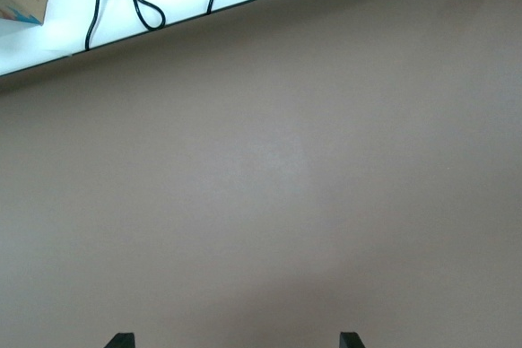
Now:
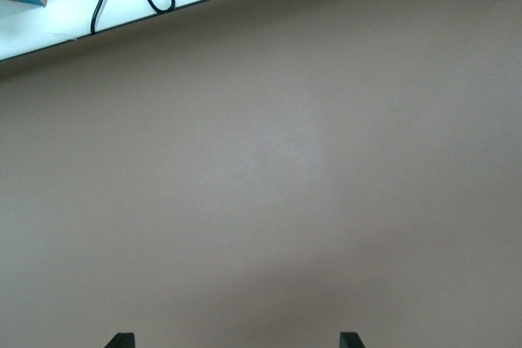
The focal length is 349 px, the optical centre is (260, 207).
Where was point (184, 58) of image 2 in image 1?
[174, 73]
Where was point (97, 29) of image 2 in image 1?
[91, 45]
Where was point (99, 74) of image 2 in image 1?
[92, 89]
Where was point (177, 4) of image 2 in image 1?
[167, 22]
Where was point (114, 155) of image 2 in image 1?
[106, 166]
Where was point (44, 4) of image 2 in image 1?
[41, 23]
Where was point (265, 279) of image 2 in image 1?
[253, 285]
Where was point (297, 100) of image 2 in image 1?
[282, 111]
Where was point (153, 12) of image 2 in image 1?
[145, 29]
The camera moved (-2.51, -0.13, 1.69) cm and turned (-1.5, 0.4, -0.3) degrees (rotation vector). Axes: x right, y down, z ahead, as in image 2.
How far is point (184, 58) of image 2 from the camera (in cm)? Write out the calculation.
In image 1: (174, 73)
Lens distortion: small
Without the rotation = (174, 73) rotated by (1.5, -0.4, 0.3) degrees = (171, 62)
Disparity in x = 171 - 184 = -13 px
Pixels from centre = 171 - 260 = -89 px
Depth = (focal length × move right - pixels from centre × move ahead) / disparity = (349 × (-2.51) - (-89) × 1.69) / (-13) = (-875.99 - (-150.41)) / (-13) = -725.58 / (-13) = 55.8 cm
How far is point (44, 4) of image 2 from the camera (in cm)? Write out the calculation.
In image 1: (41, 23)
Lens distortion: small
Without the rotation = (41, 23) rotated by (1.5, -0.4, 0.3) degrees = (35, 9)
Disparity in x = 35 - 44 = -9 px, too small to triangulate
Depth ≈ 57.4 cm
